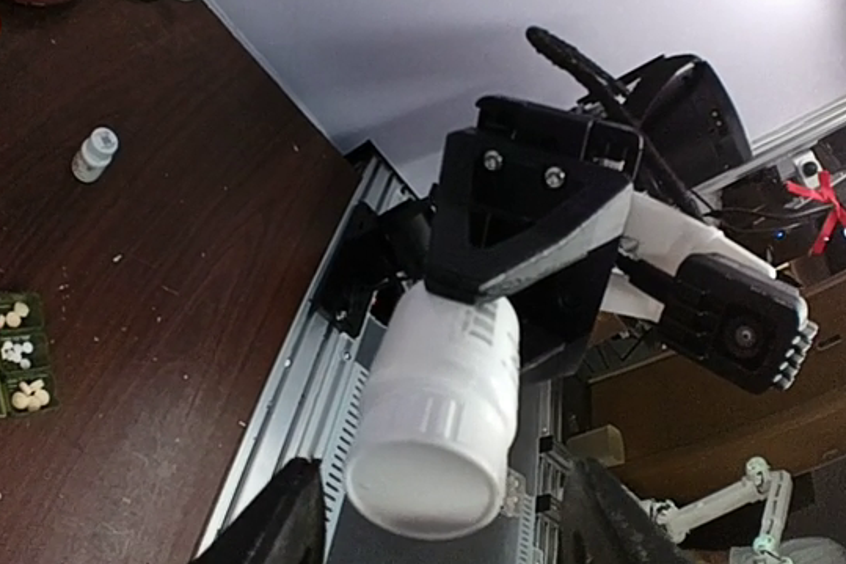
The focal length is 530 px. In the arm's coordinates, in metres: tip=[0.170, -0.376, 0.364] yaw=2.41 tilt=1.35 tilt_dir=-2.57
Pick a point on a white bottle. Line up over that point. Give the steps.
White bottle: at (99, 148)
Spot straight below the gripper: (445, 486)
Offset right in the picture ≈ -0.092 m
Offset up in the picture ≈ 0.271 m
Picture right, in the arm's axes = (cos(yaw), sin(yaw)) = (cos(2.41), sin(2.41)) = (-0.744, 0.668)
Picture up, in the arm's axes = (-sin(yaw), cos(yaw)) = (-0.668, -0.744)
Move = offset right · picture right + offset up · picture up = -0.092 · (-0.744, 0.668) + 0.271 · (-0.668, -0.744) = (-0.113, -0.263) m
Target = tip + move = (0.170, -0.376) + (-0.113, -0.263) = (0.057, -0.639) m
Distance to move = √((-0.113)² + (-0.263)²) = 0.286 m
Already lined up (within 0.02 m)? 0.286 ≥ 0.02, so no
